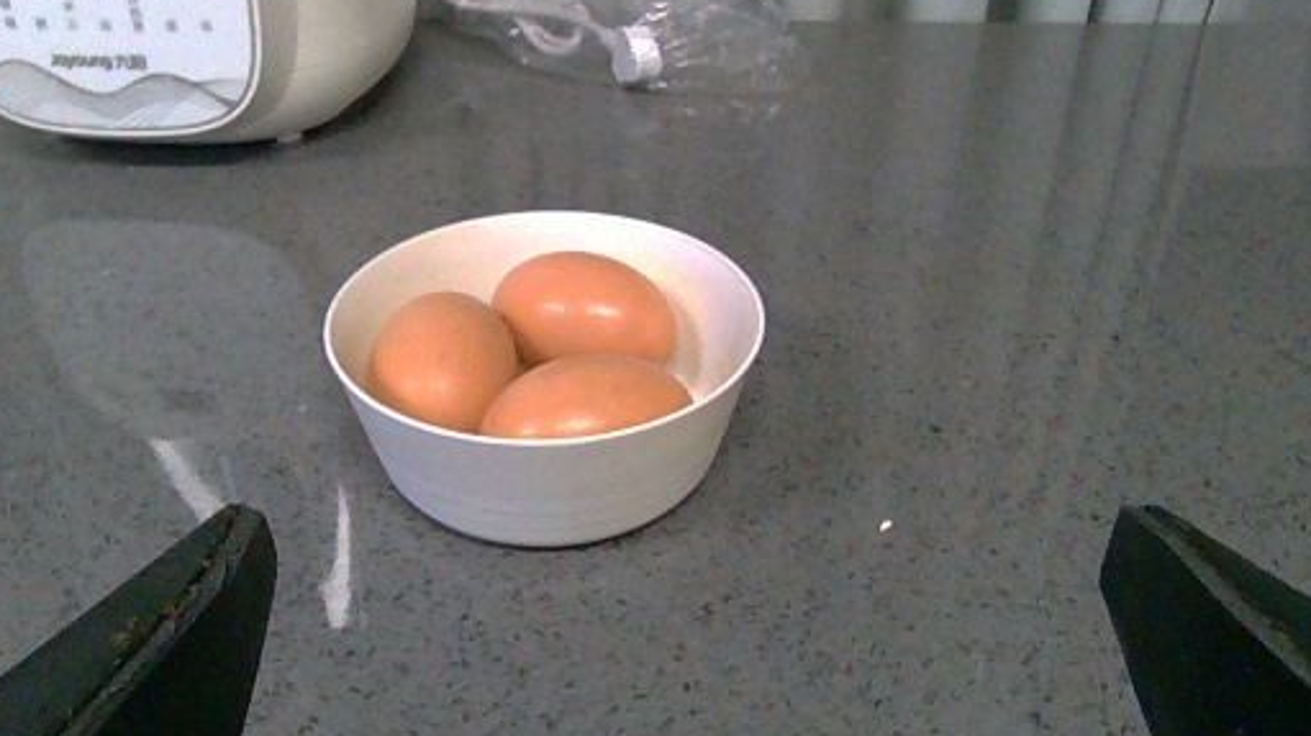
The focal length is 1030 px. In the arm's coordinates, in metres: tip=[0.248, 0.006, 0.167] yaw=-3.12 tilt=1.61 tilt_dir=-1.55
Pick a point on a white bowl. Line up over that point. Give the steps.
White bowl: pixel (537, 480)
Spot straight below the gripper: below the image
Offset right in the image: about -0.023 m
Offset up in the image: about 0.113 m
Image right, in the arm's axes = (cos(yaw), sin(yaw)) = (cos(-3.12), sin(-3.12)) = (-1.000, -0.022)
Image up, in the arm's axes = (-sin(yaw), cos(yaw)) = (0.022, -1.000)
Move = offset right * image right + offset up * image up = -0.023 * (-1.000, -0.022) + 0.113 * (0.022, -1.000) = (0.025, -0.112) m
Target = tip + move = (0.248, 0.006) + (0.025, -0.112) = (0.273, -0.106) m
Distance to move = sqrt(0.025^2 + (-0.112)^2) = 0.115 m
Lined up already (within 0.02 m)? 0.115 >= 0.02, so no
